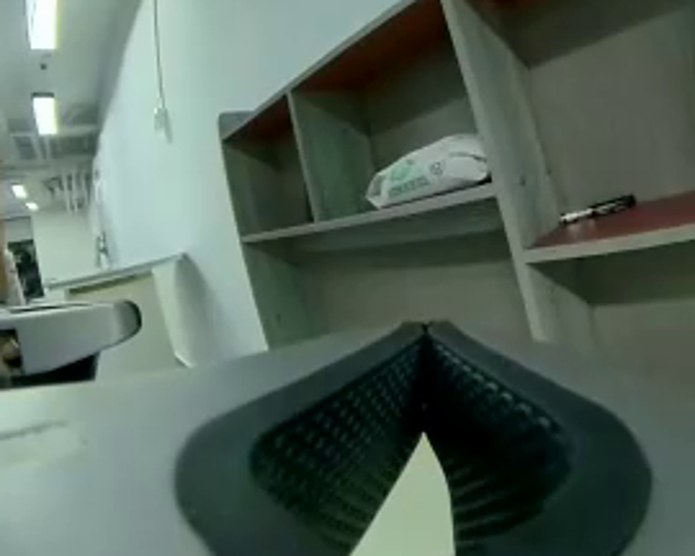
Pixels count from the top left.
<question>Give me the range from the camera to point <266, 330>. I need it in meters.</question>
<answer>Roughly 0.85m</answer>
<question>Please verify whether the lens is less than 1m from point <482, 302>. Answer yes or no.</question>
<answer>Yes</answer>
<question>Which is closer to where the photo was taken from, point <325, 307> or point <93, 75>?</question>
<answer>Point <325, 307></answer>
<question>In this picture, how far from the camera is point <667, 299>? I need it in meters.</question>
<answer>Roughly 0.34m</answer>
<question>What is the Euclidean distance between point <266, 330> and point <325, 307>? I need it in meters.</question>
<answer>Roughly 0.13m</answer>
